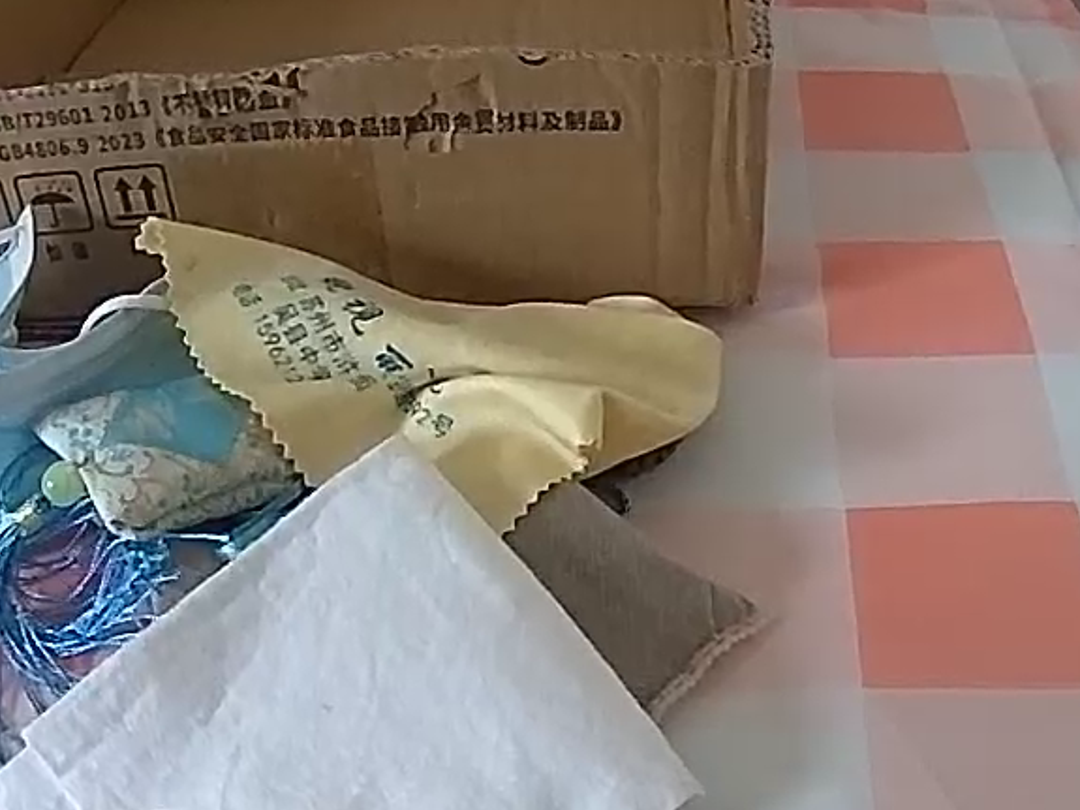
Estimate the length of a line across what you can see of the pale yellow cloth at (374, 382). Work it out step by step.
Physical size ≈ 11.3 cm
Edges: (192, 353), (687, 432)
Apparent size = √((687 - 192)² + (432 - 353)²) = 501 px
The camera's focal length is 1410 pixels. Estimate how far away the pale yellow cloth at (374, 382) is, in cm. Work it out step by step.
Distance = focal length · physical size / apparent size = 1410 · 11.3 / 501 = 31.8 cm
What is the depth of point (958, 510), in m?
0.322
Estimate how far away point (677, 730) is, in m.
0.276
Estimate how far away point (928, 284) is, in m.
0.388
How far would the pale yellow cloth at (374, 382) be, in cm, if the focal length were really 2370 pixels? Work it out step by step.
Distance = focal length · physical size / apparent size = 2370 · 11.3 / 501 = 53.5 cm
